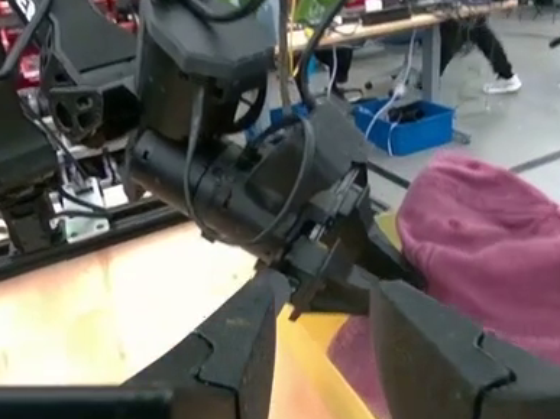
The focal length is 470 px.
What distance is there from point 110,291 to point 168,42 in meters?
0.34

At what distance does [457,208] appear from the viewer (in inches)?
11.52

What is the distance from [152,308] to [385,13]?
2.53 meters

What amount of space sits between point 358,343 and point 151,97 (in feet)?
0.63

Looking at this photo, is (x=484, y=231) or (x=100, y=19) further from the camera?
(x=100, y=19)

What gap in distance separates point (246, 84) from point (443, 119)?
2832 mm

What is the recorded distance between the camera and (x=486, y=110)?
3323 mm

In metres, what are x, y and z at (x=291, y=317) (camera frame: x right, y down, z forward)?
(0.007, 0.063, 0.275)

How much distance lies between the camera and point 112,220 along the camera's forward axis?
0.59 meters

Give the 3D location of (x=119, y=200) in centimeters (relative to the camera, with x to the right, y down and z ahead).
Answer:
(-22.6, -1.3, 65.7)

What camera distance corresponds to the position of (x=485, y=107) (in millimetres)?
3357

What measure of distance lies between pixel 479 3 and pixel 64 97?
119.91 inches

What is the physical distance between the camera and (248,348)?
0.07 metres

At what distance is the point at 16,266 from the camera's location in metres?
0.54

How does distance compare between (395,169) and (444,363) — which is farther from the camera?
(395,169)

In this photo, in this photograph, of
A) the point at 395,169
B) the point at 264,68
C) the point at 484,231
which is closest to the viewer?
the point at 264,68

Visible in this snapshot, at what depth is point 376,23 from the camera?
8.289 feet

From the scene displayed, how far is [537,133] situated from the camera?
285.5cm

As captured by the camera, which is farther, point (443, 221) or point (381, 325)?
point (443, 221)

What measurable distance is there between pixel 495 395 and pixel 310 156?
20.1 cm

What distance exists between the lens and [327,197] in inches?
10.50

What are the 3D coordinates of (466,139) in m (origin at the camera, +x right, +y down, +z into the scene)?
(1.148, -0.431, 2.884)

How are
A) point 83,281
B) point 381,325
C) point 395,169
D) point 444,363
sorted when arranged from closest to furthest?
point 444,363 → point 381,325 → point 83,281 → point 395,169
